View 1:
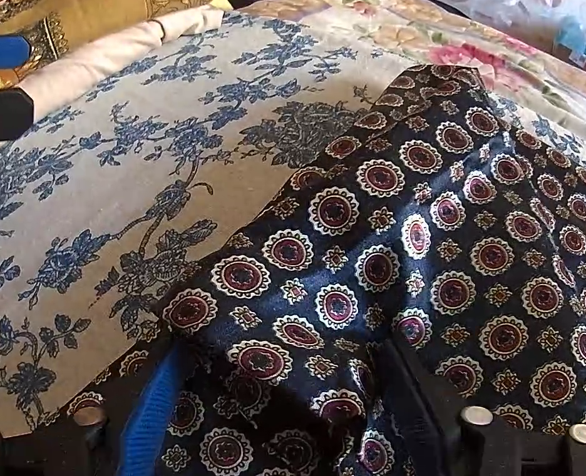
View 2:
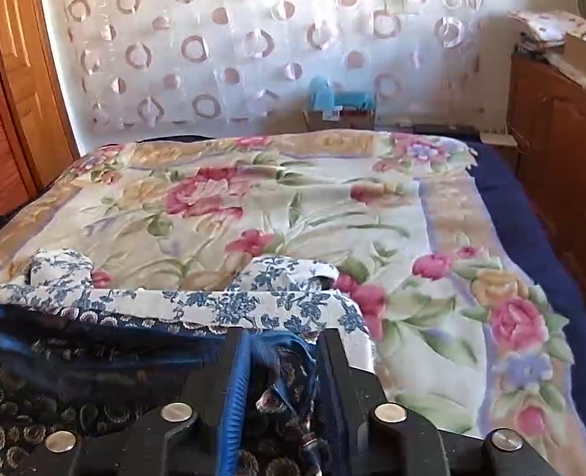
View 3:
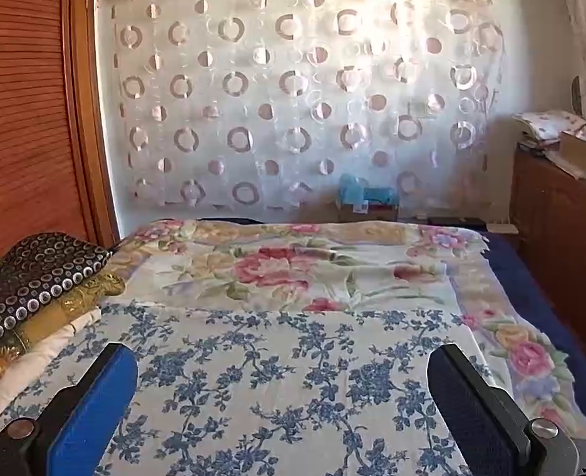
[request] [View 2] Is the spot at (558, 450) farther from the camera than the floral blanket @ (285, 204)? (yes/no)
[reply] no
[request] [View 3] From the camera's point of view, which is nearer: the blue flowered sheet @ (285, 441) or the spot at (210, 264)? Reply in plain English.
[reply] That would be the blue flowered sheet @ (285, 441).
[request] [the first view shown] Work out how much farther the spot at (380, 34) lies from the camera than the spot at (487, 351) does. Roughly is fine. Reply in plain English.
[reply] by 76 cm
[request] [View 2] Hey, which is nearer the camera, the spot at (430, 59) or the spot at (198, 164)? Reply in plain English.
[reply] Going with the spot at (198, 164).
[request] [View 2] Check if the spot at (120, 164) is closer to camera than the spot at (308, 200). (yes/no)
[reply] no
